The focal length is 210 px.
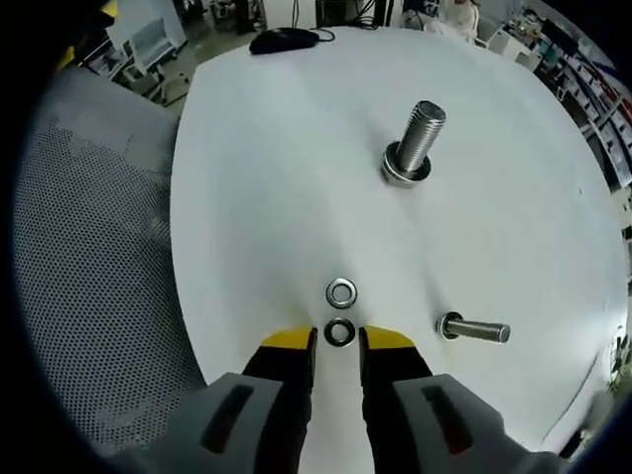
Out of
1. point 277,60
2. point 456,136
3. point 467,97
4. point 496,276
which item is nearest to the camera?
point 496,276

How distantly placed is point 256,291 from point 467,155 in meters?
0.22

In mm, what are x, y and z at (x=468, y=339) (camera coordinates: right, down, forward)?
(113, 77, 111)

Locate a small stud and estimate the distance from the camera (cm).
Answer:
[476, 330], 7.7 cm

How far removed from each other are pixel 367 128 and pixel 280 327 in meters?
0.18

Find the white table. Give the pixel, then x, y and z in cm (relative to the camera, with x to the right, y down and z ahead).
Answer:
[266,178], at (-4.0, -4.6, 15.8)

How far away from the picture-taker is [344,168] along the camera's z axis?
0.510ft

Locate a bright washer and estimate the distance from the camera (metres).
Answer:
(341, 294), 0.130 metres

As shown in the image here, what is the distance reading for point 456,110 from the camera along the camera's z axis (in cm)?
17.2

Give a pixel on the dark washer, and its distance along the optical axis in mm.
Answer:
(339, 331), 124 mm

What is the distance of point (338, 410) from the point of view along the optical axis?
0.11 m

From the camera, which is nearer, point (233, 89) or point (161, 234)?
point (161, 234)

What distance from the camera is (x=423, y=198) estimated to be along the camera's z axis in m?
0.14

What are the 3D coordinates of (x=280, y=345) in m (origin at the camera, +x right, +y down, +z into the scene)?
(-0.016, 0.048, 0.084)

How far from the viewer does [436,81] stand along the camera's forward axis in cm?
18.9

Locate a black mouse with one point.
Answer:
(284,40)

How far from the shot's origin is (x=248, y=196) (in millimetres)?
155

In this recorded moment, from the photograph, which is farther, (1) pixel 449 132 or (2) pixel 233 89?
(2) pixel 233 89

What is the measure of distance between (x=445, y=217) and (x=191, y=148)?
0.816 feet

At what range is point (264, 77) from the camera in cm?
20.5

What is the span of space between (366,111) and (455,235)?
0.14m

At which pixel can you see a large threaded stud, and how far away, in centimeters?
(420, 138), 10.2 centimeters

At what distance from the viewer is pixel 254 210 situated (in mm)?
152
